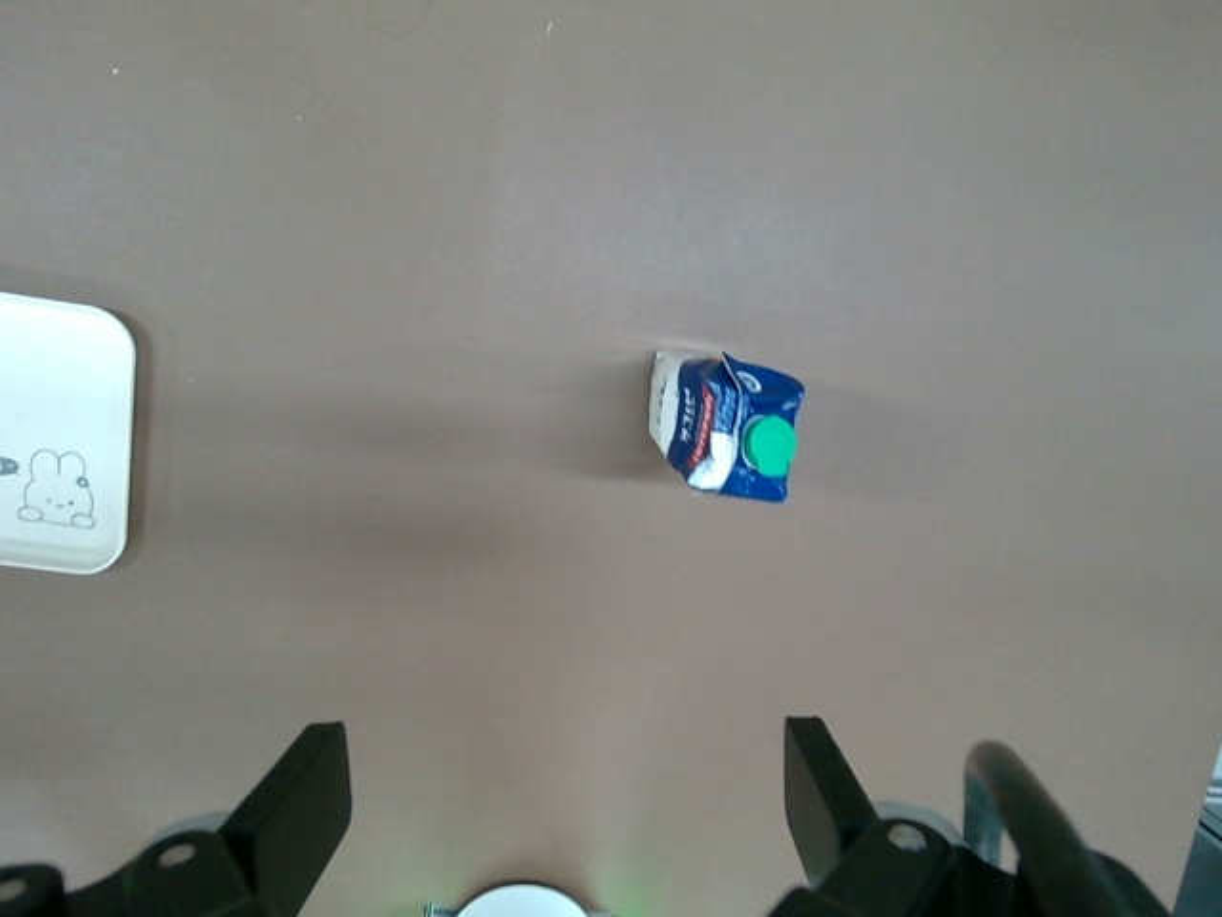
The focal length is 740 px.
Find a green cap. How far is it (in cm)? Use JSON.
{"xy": [770, 440], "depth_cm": 43.8}
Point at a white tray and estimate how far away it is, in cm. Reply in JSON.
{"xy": [65, 354], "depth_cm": 57.4}
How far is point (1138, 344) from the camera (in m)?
0.64
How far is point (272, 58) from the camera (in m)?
0.55
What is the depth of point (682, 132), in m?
0.58
